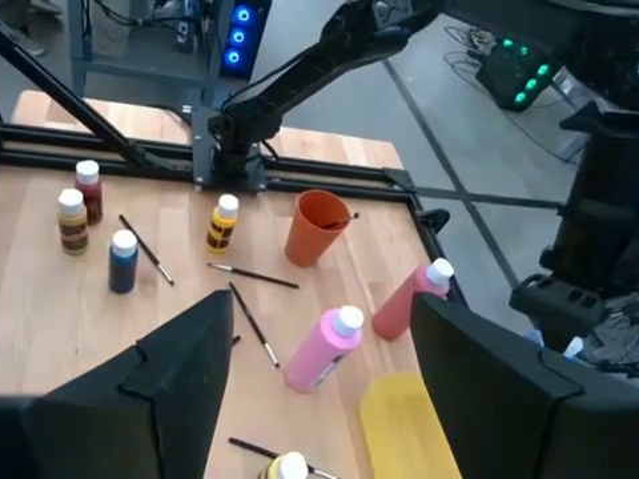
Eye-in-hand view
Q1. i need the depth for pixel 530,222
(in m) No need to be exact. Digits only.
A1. 2.62

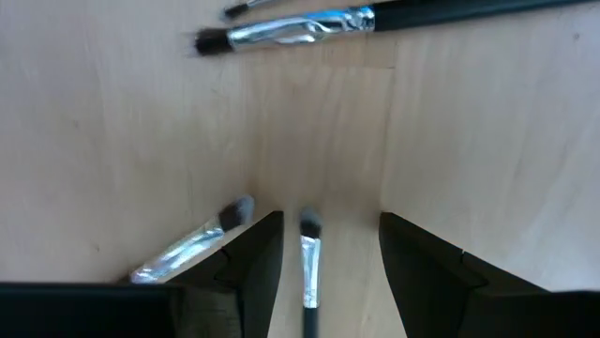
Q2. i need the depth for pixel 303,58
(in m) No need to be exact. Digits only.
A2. 0.09

